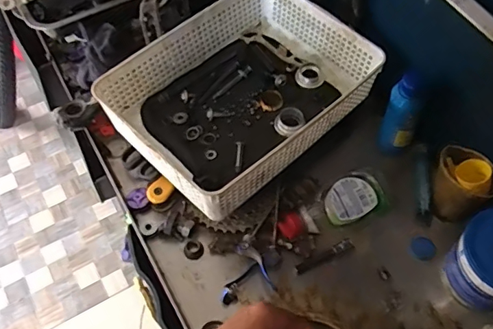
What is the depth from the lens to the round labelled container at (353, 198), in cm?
65.3
